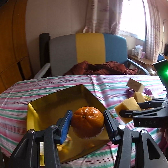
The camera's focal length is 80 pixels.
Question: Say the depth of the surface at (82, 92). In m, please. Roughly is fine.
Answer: I'd say 0.39 meters.

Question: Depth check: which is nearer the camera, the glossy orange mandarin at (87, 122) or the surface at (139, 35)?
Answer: The closer one is the glossy orange mandarin at (87, 122).

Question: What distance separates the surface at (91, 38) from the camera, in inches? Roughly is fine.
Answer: The camera is 37 inches from the surface at (91, 38).

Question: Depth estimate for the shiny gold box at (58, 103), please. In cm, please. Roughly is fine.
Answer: Its depth is about 35 centimeters.

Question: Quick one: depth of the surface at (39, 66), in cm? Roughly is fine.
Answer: 128 centimeters, roughly.

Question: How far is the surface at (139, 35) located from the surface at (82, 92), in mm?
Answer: Roughly 1785 millimeters in a straight line.

